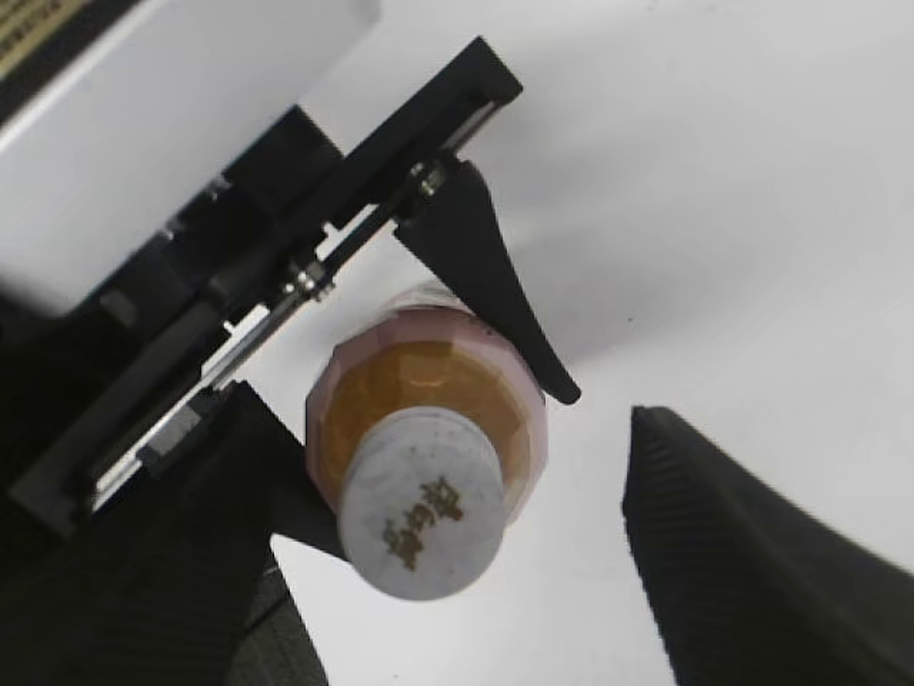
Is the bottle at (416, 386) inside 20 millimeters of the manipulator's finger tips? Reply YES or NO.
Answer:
NO.
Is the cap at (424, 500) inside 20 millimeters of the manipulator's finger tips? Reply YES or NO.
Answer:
YES.
